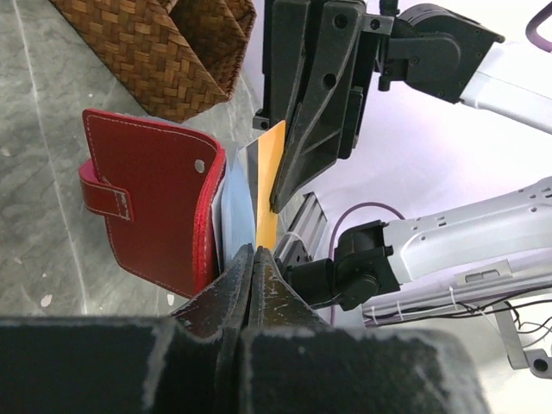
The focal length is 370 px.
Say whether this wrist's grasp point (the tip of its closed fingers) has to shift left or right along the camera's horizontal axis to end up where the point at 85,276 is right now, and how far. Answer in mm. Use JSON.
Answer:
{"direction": "left", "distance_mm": 121}

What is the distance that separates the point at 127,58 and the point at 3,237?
18.9cm

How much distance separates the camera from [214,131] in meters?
0.479

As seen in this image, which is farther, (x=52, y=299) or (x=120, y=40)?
(x=120, y=40)

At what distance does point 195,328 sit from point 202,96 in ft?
1.020

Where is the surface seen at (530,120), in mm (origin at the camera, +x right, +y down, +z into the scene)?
(211, -72, 307)

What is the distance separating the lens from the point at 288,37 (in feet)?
0.713

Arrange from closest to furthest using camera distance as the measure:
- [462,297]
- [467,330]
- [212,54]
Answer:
[212,54] < [462,297] < [467,330]

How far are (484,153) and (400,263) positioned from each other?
35.2 cm

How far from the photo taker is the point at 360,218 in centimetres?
76.1

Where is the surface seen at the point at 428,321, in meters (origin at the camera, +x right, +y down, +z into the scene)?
(0.323, 0.243, 0.789)

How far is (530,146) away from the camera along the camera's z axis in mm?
621

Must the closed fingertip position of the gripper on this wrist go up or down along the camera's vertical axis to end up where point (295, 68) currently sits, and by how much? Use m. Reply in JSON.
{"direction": "up", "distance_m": 0.100}

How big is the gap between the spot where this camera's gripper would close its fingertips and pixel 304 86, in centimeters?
12.0

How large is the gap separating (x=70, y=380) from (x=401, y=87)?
2.251ft

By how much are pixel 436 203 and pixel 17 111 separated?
0.666 metres

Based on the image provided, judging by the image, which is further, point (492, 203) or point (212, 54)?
point (212, 54)

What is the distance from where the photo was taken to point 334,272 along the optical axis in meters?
0.465

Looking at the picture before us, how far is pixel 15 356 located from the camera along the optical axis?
0.104ft

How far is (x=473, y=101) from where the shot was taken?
0.297 m

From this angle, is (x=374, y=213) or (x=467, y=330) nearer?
(x=374, y=213)

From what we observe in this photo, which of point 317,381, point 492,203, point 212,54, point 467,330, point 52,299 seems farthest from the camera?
point 467,330

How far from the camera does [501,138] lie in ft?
2.062

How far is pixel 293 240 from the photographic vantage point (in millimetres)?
584

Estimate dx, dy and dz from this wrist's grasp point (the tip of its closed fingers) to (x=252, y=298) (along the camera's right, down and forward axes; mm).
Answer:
(2, 4, -58)

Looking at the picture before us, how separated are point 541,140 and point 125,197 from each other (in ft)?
2.221

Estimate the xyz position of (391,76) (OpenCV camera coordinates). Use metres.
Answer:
(0.089, -0.101, 0.287)
